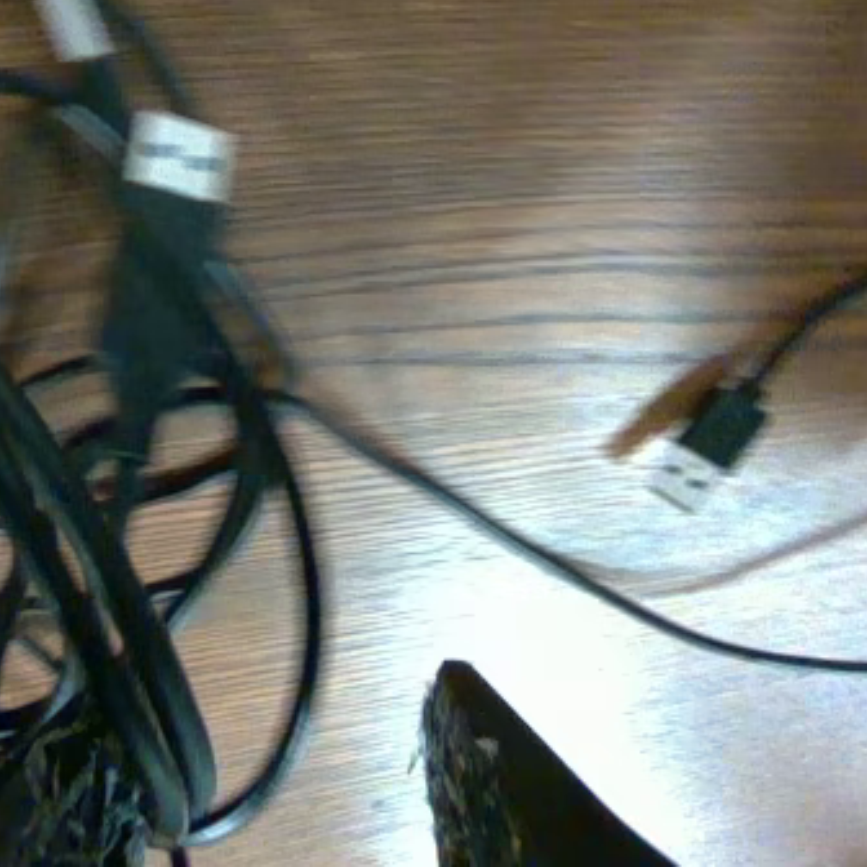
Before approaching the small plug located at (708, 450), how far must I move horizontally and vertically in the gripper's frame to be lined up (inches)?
Right: 3.8 inches, down: 1.0 inches
